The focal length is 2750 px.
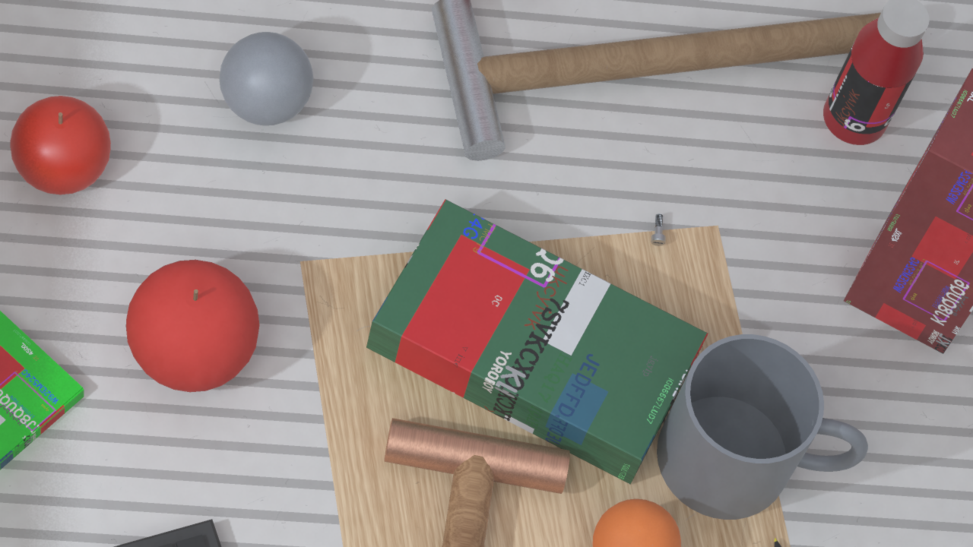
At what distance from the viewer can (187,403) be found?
5.518 feet

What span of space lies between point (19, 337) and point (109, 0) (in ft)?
0.842

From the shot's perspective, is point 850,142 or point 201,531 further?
point 850,142

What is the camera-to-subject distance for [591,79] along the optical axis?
1809mm

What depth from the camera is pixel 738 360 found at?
168.0 centimetres

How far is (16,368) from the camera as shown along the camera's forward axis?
5.459ft

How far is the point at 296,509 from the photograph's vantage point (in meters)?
1.660

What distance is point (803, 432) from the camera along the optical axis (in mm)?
1672

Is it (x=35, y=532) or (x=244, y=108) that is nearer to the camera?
(x=35, y=532)

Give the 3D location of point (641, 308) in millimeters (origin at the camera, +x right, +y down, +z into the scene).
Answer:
(96, 21, 1709)

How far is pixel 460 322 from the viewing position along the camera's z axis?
5.537 feet

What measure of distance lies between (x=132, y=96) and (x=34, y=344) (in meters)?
0.193

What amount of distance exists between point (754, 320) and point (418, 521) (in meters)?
0.261

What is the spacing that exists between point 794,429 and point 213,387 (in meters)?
0.357

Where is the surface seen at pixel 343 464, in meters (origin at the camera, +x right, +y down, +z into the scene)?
(-0.087, 0.116, 1.677)

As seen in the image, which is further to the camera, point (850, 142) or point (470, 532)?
point (850, 142)

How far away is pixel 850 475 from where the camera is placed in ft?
5.644
